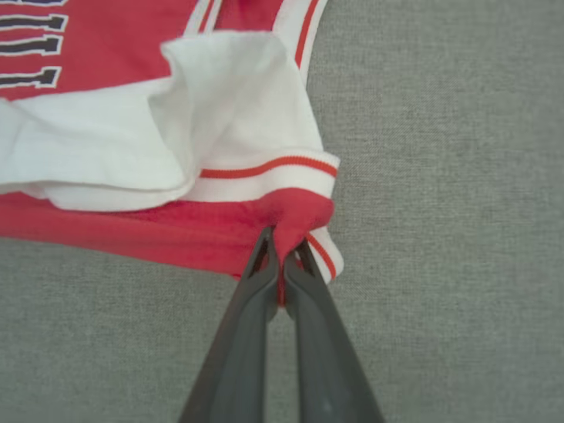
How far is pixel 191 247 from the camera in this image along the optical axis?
12.4 centimetres

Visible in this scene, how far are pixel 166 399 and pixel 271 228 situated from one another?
0.099 meters

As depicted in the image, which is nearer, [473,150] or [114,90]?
[114,90]

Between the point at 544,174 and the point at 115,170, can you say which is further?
the point at 544,174

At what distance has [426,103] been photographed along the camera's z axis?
0.144m

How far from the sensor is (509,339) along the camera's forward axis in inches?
5.21

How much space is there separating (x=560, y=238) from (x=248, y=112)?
0.507 feet

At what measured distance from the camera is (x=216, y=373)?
55 millimetres

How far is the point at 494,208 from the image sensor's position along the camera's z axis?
138mm

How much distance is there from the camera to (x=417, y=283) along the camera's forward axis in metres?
0.133

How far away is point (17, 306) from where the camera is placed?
13.1cm

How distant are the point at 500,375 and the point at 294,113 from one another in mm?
148

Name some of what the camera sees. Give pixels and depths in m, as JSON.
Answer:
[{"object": "red hem", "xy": [176, 232], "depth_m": 0.123}, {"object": "folded white sleeve", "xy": [129, 136], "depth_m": 0.111}]

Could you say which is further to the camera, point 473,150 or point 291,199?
point 473,150

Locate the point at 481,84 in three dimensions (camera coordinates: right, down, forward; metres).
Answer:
(0.100, -0.064, 0.146)

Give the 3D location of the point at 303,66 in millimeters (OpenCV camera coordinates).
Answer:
(10, -71, 141)

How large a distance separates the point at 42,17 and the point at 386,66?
181 mm

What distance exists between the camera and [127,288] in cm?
13.2
